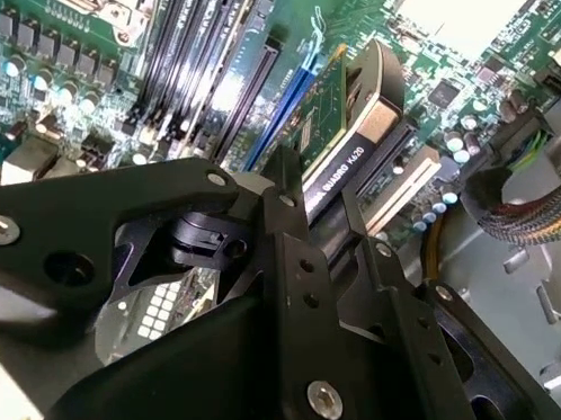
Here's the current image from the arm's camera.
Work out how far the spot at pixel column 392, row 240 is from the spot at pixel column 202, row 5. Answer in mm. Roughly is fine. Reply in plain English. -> About 178 mm apart.
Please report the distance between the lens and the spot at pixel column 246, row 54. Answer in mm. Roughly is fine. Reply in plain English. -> That's 220 mm.
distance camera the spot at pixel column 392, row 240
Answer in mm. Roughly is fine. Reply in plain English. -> About 287 mm from the camera.
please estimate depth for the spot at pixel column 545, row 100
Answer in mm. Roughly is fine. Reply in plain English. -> About 217 mm from the camera.
